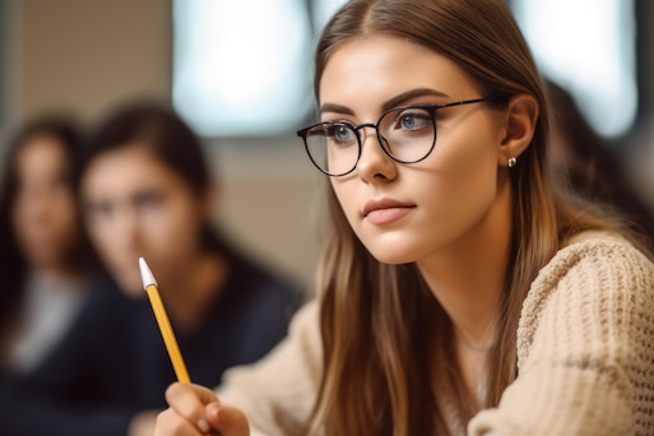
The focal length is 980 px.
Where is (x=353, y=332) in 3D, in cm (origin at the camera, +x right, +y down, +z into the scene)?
(4, 16, 135)

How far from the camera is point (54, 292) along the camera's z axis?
303cm

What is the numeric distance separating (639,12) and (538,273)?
3297 mm

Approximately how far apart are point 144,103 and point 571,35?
7.77 ft

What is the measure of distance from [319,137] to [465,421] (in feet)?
1.41

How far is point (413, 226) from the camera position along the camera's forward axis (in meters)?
1.09

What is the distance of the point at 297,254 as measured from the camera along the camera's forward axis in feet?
14.0

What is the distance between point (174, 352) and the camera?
3.27 ft

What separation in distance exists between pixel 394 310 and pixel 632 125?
304 cm

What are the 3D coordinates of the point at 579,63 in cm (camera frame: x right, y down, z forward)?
(107, -66, 415)

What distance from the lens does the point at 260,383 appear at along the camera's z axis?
1.45 m

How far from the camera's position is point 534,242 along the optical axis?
119 cm

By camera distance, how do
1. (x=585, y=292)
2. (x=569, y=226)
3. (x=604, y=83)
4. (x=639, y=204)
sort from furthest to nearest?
(x=604, y=83) → (x=639, y=204) → (x=569, y=226) → (x=585, y=292)

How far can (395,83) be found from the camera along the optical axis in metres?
1.09

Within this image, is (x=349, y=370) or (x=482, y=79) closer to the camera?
(x=482, y=79)

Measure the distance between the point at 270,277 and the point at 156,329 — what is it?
0.29 metres

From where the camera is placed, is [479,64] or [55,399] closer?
[479,64]

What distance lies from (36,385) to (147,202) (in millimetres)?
493

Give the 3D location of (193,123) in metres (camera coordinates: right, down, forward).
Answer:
(-0.57, -0.40, 4.15)

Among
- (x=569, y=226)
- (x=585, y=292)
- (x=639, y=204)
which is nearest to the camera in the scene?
(x=585, y=292)

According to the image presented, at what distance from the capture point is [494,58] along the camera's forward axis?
45.3 inches

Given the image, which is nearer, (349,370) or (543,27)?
(349,370)

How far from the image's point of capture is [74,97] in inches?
167
